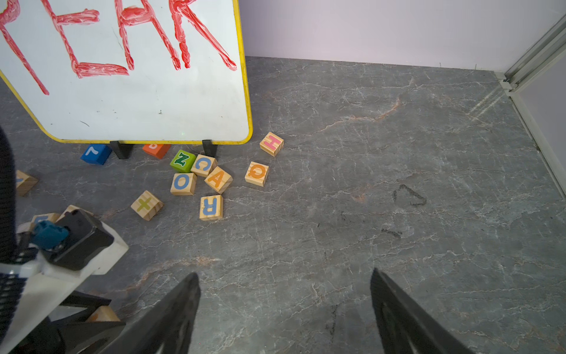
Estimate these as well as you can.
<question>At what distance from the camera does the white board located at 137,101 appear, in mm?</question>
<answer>About 293mm</answer>
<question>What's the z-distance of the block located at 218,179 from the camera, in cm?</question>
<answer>About 30.8cm</answer>
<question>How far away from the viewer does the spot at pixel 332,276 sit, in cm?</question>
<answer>About 25.9cm</answer>
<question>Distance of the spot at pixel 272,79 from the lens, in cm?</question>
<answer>About 42.6cm</answer>
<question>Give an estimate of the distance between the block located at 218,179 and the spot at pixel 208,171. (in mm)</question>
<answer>About 23mm</answer>
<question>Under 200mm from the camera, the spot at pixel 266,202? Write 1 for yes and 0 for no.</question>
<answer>0</answer>
